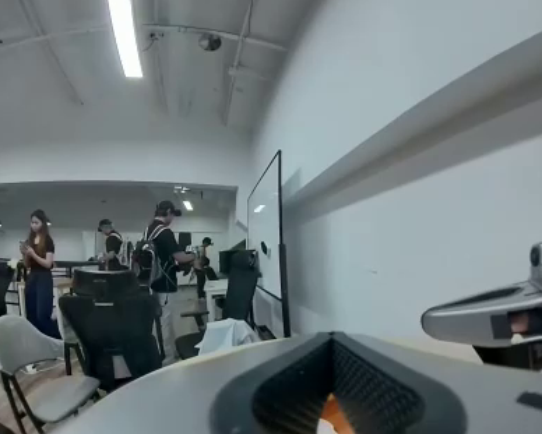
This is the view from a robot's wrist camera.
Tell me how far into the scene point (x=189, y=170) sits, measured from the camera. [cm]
about 308.9 cm
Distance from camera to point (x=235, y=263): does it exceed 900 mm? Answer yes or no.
yes
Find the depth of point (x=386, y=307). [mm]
about 730 mm
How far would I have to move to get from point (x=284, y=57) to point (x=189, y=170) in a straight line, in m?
about 1.960 m
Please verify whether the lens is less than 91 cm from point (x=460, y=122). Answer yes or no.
yes
